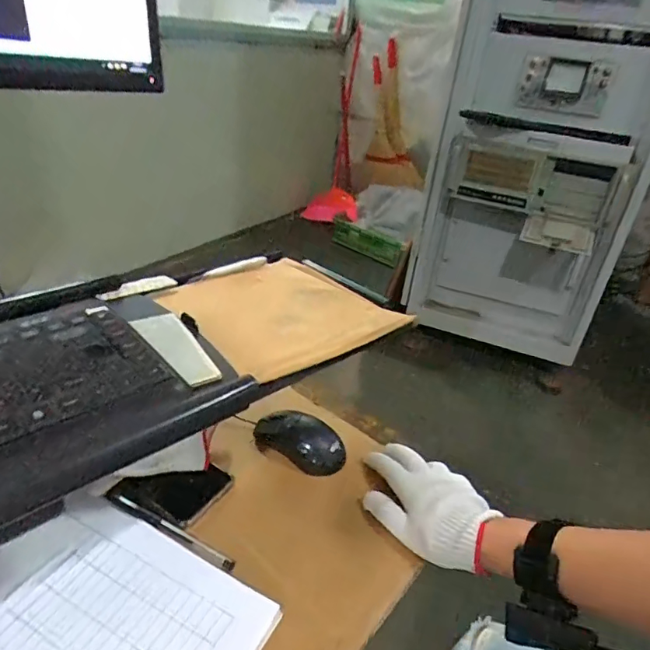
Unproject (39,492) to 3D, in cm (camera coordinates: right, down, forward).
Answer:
(-16.8, 9.9, 29.0)

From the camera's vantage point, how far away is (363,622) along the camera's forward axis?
428mm

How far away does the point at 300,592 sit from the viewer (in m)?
0.451

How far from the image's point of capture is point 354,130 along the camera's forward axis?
2.669m

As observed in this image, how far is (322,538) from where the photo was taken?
498 millimetres

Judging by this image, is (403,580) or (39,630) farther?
(403,580)

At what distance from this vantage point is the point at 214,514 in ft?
1.635

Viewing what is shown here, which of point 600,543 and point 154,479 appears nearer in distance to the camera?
point 600,543

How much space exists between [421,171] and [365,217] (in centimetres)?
40.8

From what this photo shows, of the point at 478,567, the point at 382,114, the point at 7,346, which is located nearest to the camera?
the point at 7,346

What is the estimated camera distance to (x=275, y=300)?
1.800 feet

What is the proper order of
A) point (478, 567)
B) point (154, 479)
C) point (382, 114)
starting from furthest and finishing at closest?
1. point (382, 114)
2. point (154, 479)
3. point (478, 567)

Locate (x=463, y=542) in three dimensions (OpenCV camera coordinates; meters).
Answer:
(0.129, 0.202, 0.458)

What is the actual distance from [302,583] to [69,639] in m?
0.193

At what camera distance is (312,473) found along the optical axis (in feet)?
1.813

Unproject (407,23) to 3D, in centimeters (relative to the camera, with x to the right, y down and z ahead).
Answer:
(31.8, -116.9, 191.5)

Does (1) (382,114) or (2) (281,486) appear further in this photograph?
(1) (382,114)

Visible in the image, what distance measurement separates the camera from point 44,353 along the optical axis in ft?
1.169

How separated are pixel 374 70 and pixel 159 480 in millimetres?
2179

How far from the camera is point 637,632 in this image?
14.70 inches

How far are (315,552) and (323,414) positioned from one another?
19.1cm

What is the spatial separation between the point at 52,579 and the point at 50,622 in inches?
1.43

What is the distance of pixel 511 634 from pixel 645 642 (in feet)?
0.320
